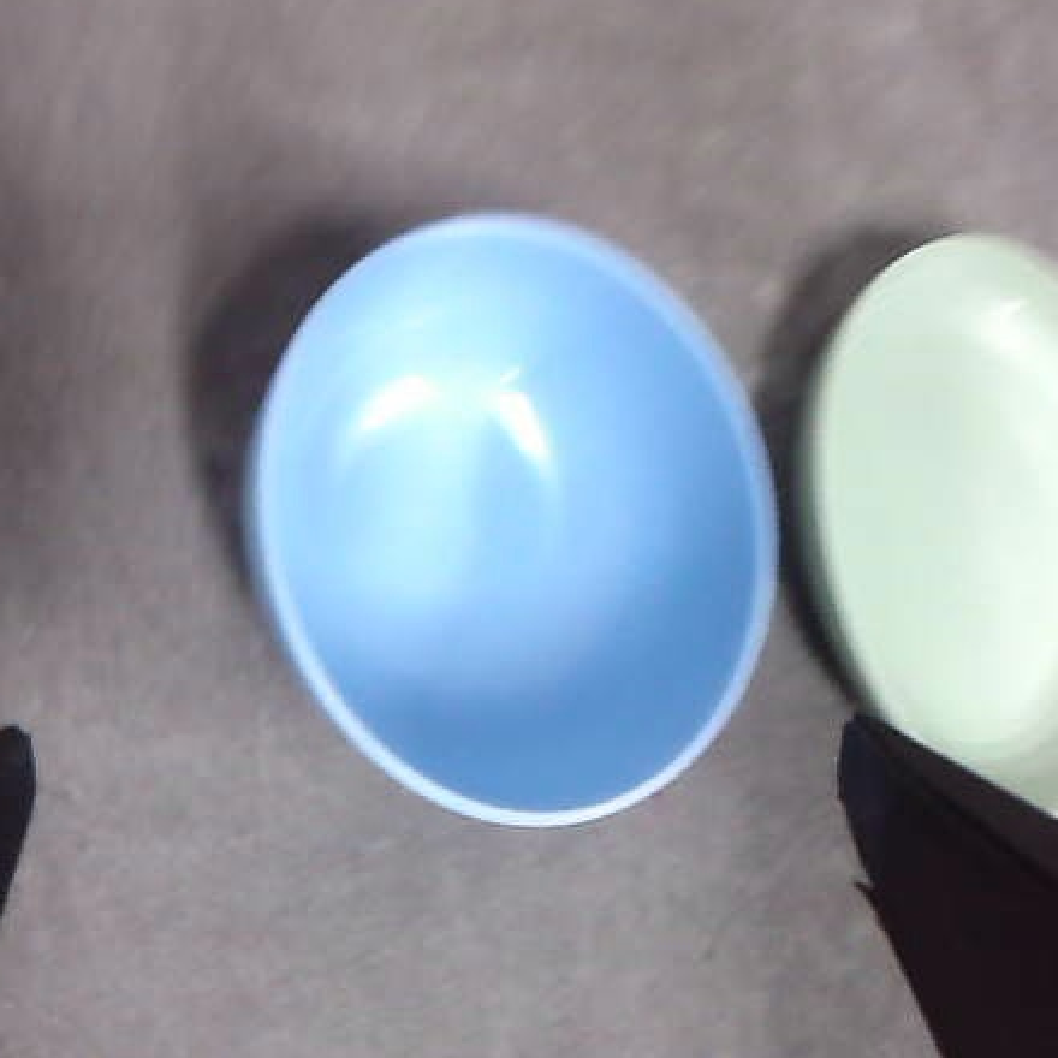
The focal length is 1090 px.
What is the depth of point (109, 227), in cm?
26.2
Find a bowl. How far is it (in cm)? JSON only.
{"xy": [510, 510], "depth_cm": 29.6}
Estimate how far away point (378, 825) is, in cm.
27.3
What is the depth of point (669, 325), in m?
0.280
